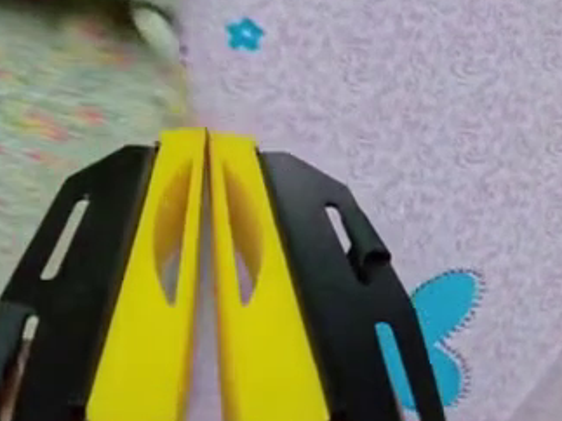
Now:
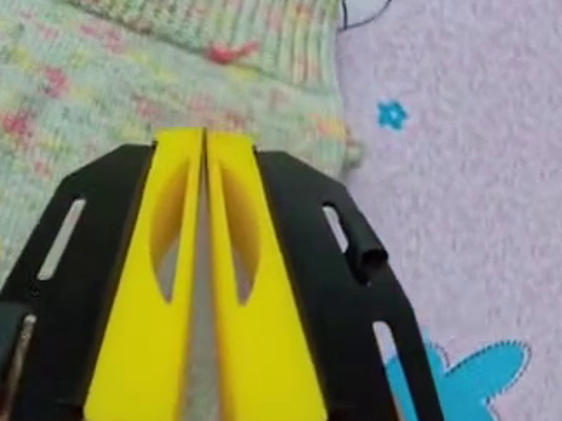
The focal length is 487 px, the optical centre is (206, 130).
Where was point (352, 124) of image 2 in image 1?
[195, 55]
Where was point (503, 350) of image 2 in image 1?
[448, 282]
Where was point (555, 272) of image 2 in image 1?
[493, 180]
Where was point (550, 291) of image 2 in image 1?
[491, 203]
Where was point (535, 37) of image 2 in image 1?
out of view
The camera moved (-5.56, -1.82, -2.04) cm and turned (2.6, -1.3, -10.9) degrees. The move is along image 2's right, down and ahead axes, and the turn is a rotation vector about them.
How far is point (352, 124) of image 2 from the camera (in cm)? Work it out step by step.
In image 1: (195, 55)
Lens distortion: small
Corrected for the turn = (195, 55) rotated by (-2.6, 1.3, 10.9) degrees = (218, 78)
Parallax in x = 218 − 352 = -134 px
Pixels from centre = 218 − 206 = 12 px
Depth = (focal length × move right − pixels from centre × move ahead) / parallax = (487 × (-5.56) − 12 × (-2.04)) / (-134) = (-2707.72 − (-24.48)) / (-134) = -2683.24 / (-134) = 20.0 cm
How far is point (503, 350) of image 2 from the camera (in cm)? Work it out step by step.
In image 1: (448, 282)
Lens distortion: too large to triangulate
Estimated depth ≈ 19.9 cm
